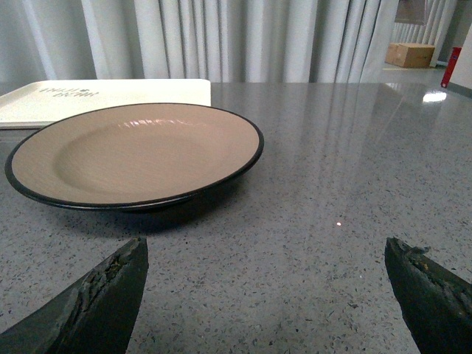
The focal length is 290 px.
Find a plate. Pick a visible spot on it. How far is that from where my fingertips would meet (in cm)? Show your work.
Where the fingertips would meet: pixel (259, 246), depth ≈ 10.0 cm
Plate: pixel (146, 155), depth ≈ 31.2 cm
Ahead = object depth − fingertip depth = 31.2 − 10.0 = 21.2 cm
Right of the fingertips ≈ -10.3 cm
Down from the fingertips ≈ -4.9 cm
Distance = √(ahead² + right² + down²) = √(21.2² + (-10.3)² + (-4.9)²) = 24.1 cm
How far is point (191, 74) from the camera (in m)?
0.687
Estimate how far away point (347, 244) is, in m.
0.226
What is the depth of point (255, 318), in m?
0.172
